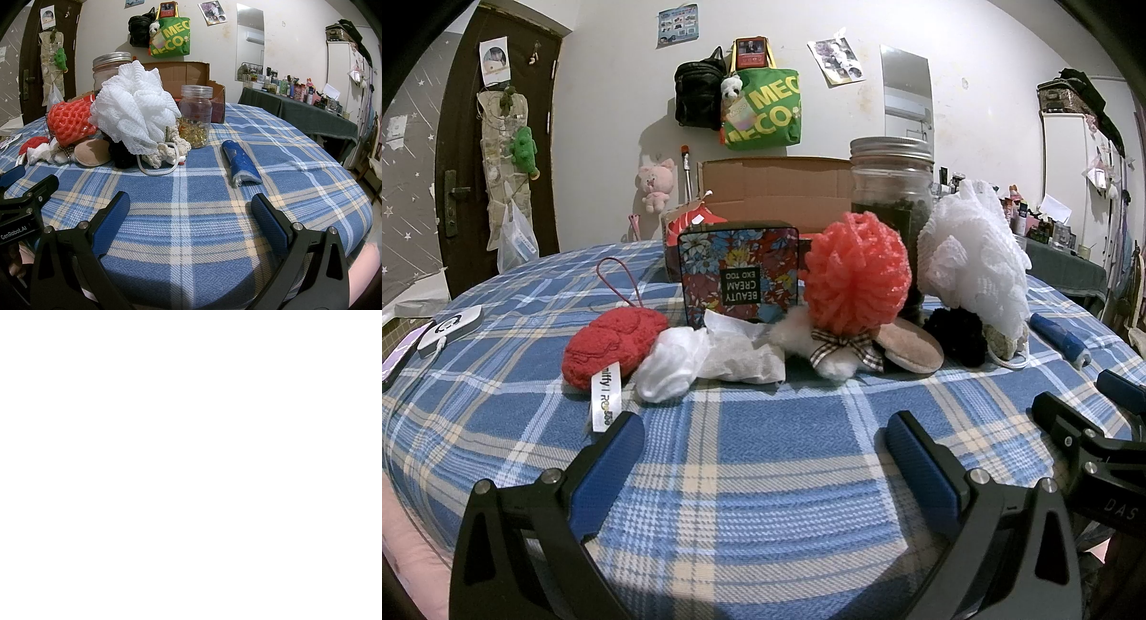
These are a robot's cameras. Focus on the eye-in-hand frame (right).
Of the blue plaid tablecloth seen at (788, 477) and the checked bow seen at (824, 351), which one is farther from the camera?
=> checked bow
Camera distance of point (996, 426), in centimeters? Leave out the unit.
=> 9.8
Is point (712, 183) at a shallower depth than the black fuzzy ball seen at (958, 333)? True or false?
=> false
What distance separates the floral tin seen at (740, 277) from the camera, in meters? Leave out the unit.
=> 0.162
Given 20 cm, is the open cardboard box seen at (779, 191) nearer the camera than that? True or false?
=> false
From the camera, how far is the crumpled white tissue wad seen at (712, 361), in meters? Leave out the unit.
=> 0.132
